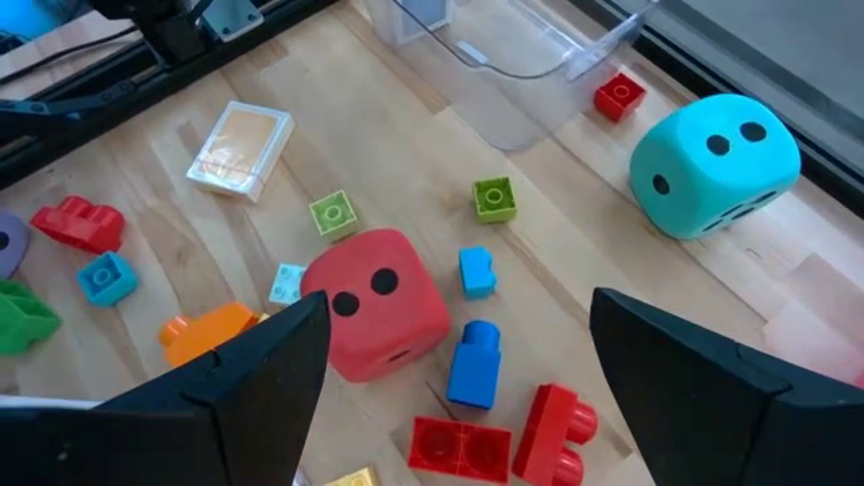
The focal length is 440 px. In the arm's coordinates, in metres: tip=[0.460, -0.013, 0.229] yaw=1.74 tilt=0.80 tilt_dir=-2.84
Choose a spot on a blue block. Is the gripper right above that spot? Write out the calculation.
Blue block: at (473, 385)
Spot straight below the gripper: (488, 396)
Gap right in the picture ≈ -0.009 m
Gap up in the picture ≈ 0.007 m
Picture right, in the arm's axes = (cos(yaw), sin(yaw)) = (cos(1.74), sin(1.74)) = (-0.168, 0.986)
Picture up, in the arm's axes = (-sin(yaw), cos(yaw)) = (-0.986, -0.168)
Move = gap right · picture right + gap up · picture up = -0.009 · (-0.168, 0.986) + 0.007 · (-0.986, -0.168) = (-0.005, -0.010) m
Goal = tip + move = (0.460, -0.013) + (-0.005, -0.010) = (0.455, -0.023) m
Length of the move = √((-0.005)² + (-0.010)²) = 0.011 m
Lined up (within 0.02 m)? 0.011 < 0.02, so yes
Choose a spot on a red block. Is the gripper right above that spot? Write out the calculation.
Red block: at (461, 450)
Spot straight below the gripper: (488, 396)
Gap right in the picture ≈ -0.018 m
Gap up in the picture ≈ -0.032 m
Picture right, in the arm's axes = (cos(yaw), sin(yaw)) = (cos(1.74), sin(1.74)) = (-0.168, 0.986)
Picture up, in the arm's axes = (-sin(yaw), cos(yaw)) = (-0.986, -0.168)
Move = gap right · picture right + gap up · picture up = -0.018 · (-0.168, 0.986) + (-0.032) · (-0.986, -0.168) = (0.035, -0.012) m
Goal = tip + move = (0.460, -0.013) + (0.035, -0.012) = (0.495, -0.025) m
Length of the move = √(0.035² + (-0.012)²) = 0.037 m
Lined up (within 0.02 m)? 0.037 ≥ 0.02, so no
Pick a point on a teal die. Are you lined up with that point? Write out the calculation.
Teal die: at (716, 161)
Spot straight below the gripper: (488, 396)
Gap right in the picture ≈ 0.163 m
Gap up in the picture ≈ 0.146 m
Picture right, in the arm's axes = (cos(yaw), sin(yaw)) = (cos(1.74), sin(1.74)) = (-0.168, 0.986)
Picture up, in the arm's axes = (-sin(yaw), cos(yaw)) = (-0.986, -0.168)
Move = gap right · picture right + gap up · picture up = 0.163 · (-0.168, 0.986) + 0.146 · (-0.986, -0.168) = (-0.171, 0.136) m
Goal = tip + move = (0.460, -0.013) + (-0.171, 0.136) = (0.289, 0.123) m
Length of the move = √((-0.171)² + 0.136²) = 0.218 m
Lined up (within 0.02 m)? 0.218 ≥ 0.02, so no
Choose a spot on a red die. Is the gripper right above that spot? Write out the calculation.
Red die: at (388, 309)
Spot straight below the gripper: (488, 396)
Gap right in the picture ≈ -0.057 m
Gap up in the picture ≈ 0.046 m
Picture right, in the arm's axes = (cos(yaw), sin(yaw)) = (cos(1.74), sin(1.74)) = (-0.168, 0.986)
Picture up, in the arm's axes = (-sin(yaw), cos(yaw)) = (-0.986, -0.168)
Move = gap right · picture right + gap up · picture up = -0.057 · (-0.168, 0.986) + 0.046 · (-0.986, -0.168) = (-0.036, -0.064) m
Goal = tip + move = (0.460, -0.013) + (-0.036, -0.064) = (0.424, -0.077) m
Length of the move = √((-0.036)² + (-0.064)²) = 0.073 m
Lined up (within 0.02 m)? 0.073 ≥ 0.02, so no
